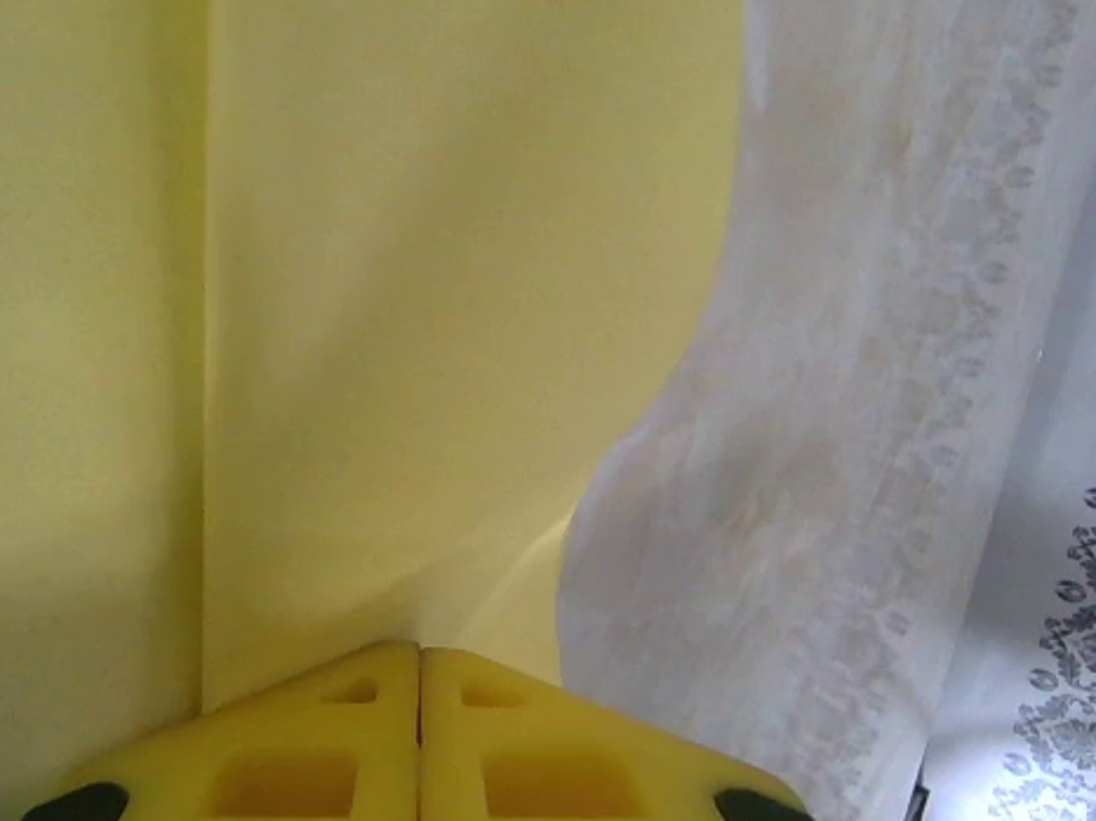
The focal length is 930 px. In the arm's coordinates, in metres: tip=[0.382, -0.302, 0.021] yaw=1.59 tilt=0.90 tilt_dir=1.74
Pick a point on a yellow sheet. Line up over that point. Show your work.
Yellow sheet: at (478, 31)
Where the gripper would land: (387, 675)
Error right in the picture ≈ 0.009 m
Error up in the picture ≈ 0.063 m
Picture right, in the arm's axes = (cos(yaw), sin(yaw)) = (cos(1.59), sin(1.59)) = (-0.019, 1.000)
Picture up, in the arm's axes = (-sin(yaw), cos(yaw)) = (-1.000, -0.019)
Move = error right × picture right + error up × picture up = 0.009 × (-0.019, 1.000) + 0.063 × (-1.000, -0.019) = (-0.063, 0.008) m
Target = tip + move = (0.382, -0.302) + (-0.063, 0.008) = (0.319, -0.294) m
Distance to move = √((-0.063)² + 0.008²) = 0.064 m
Lined up before the move (within 0.02 m)? 0.064 ≥ 0.02, so no
